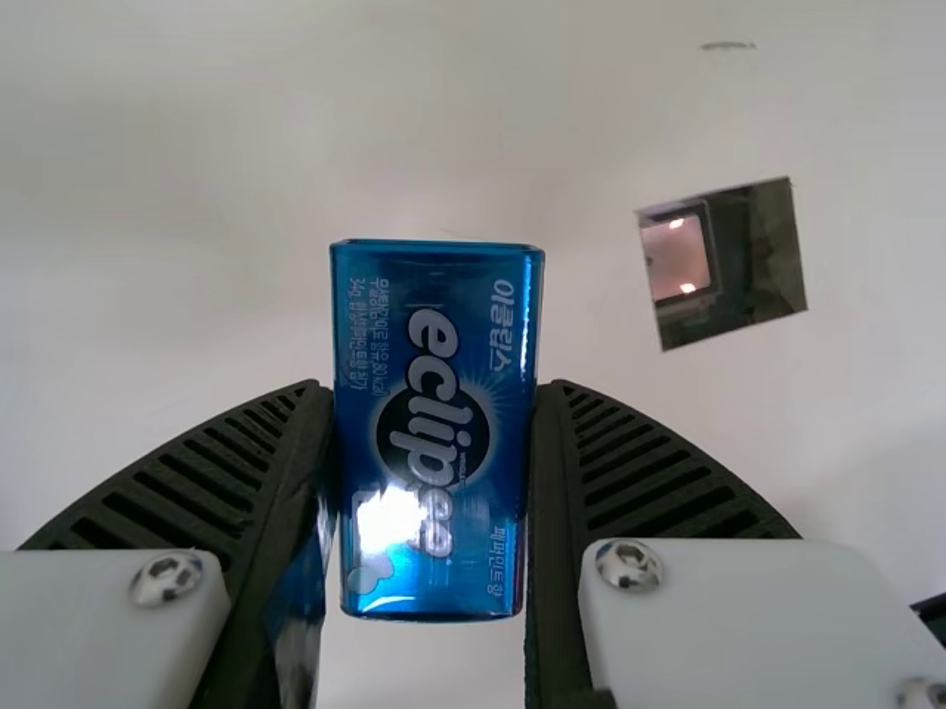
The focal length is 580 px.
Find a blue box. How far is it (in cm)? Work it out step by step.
Location: (435, 318)
Opposite edges: (437, 242), (437, 619)
Span in the image = 619 - 242 = 377 px
Physical span: about 7.4 cm
Depth = focal length * physical span / span in the image = 580 * 7.4 / 377 = 11.4 cm
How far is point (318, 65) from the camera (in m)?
0.21
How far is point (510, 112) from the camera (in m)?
0.22
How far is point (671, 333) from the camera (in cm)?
24.2
